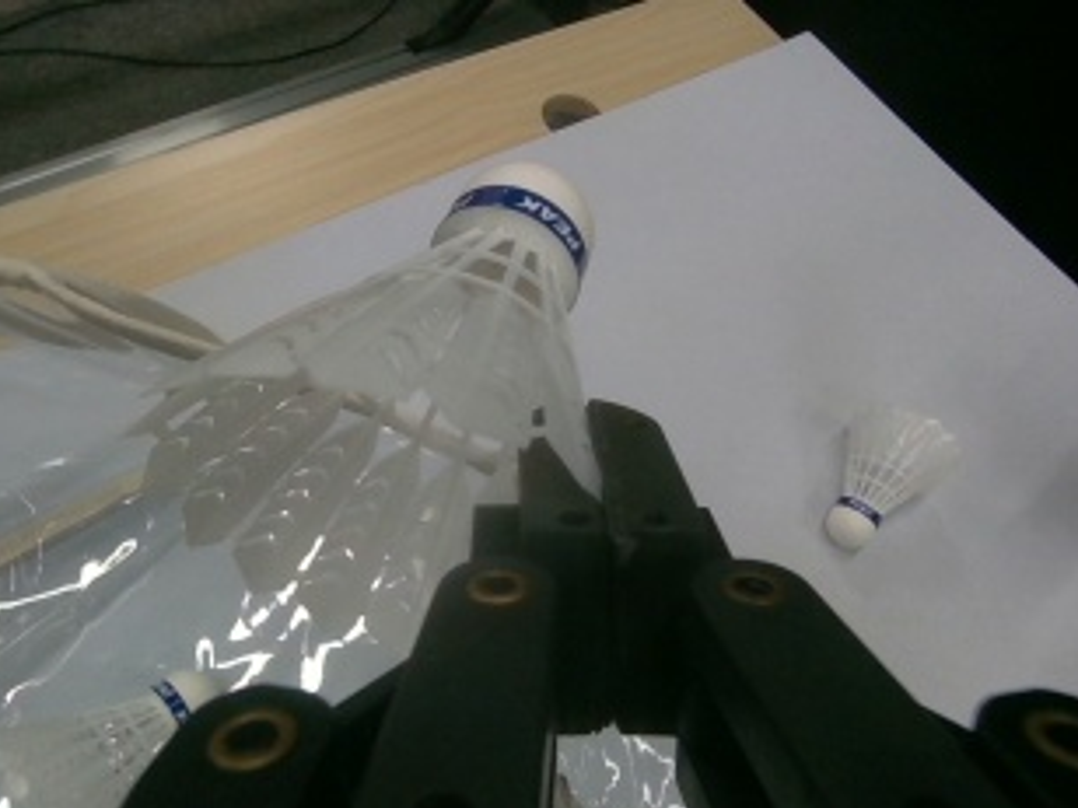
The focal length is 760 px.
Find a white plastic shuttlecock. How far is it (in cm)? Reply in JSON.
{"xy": [901, 445], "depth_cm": 41.3}
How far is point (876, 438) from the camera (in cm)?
41.9
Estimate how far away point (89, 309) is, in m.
0.186
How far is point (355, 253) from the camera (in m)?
0.436
